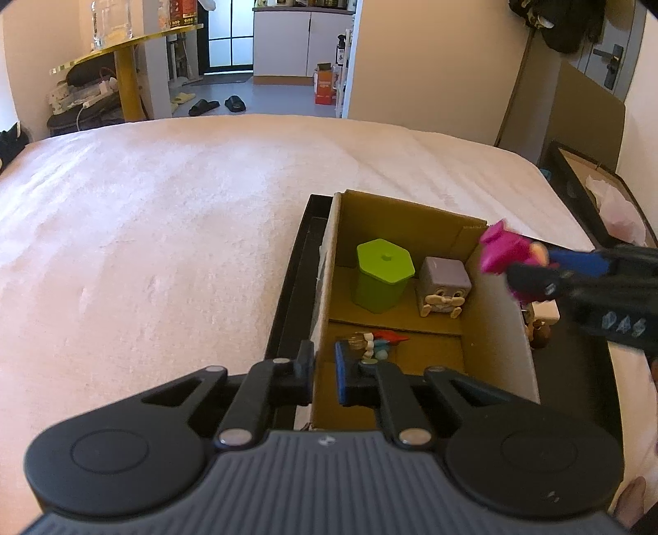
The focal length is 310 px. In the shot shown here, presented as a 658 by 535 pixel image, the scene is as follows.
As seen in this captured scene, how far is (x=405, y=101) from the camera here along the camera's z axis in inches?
56.91

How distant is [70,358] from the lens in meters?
0.231

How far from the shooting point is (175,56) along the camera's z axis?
2.280m

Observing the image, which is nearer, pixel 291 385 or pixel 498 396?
pixel 498 396

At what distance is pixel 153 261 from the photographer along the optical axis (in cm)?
33.1

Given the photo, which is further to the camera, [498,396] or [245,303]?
[245,303]

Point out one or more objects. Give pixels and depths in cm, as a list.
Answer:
- open brown cardboard box [500, 329]: 22.4 cm
- shallow black tray [290, 296]: 30.5 cm
- lime-green hexagonal container [383, 275]: 26.4 cm

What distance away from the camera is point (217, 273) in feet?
1.062

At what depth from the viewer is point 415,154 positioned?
58.0 cm

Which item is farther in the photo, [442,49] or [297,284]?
[442,49]

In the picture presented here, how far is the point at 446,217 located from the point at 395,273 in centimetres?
7.5

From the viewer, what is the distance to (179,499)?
0.125 feet

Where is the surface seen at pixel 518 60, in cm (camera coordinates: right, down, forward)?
(108.1, -119.6, 113.6)

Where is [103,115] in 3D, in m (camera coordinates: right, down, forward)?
(-1.052, -0.746, 1.010)

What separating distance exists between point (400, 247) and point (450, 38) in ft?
5.158

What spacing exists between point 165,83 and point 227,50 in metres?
1.551

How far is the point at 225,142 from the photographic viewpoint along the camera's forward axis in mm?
556

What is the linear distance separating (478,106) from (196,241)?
1.741m
